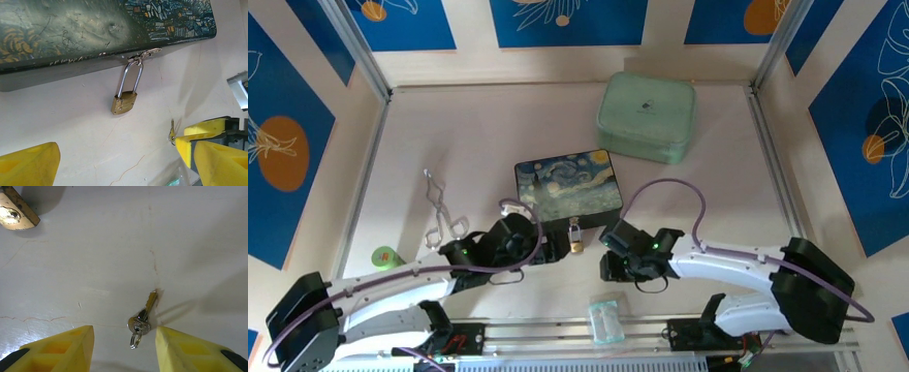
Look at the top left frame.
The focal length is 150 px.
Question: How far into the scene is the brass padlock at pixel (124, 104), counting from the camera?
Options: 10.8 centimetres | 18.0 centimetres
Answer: 18.0 centimetres

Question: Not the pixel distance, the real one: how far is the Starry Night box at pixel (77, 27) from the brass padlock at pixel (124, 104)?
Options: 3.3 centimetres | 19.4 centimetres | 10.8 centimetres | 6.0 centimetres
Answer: 10.8 centimetres

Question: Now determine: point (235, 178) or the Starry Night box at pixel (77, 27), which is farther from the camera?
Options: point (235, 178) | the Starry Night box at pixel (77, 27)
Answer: the Starry Night box at pixel (77, 27)

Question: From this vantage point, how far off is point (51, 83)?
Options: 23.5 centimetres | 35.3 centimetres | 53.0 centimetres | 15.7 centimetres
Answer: 15.7 centimetres

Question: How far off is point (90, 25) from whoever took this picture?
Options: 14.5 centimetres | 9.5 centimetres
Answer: 9.5 centimetres

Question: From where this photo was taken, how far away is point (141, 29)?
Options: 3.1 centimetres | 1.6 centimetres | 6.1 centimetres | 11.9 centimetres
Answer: 11.9 centimetres

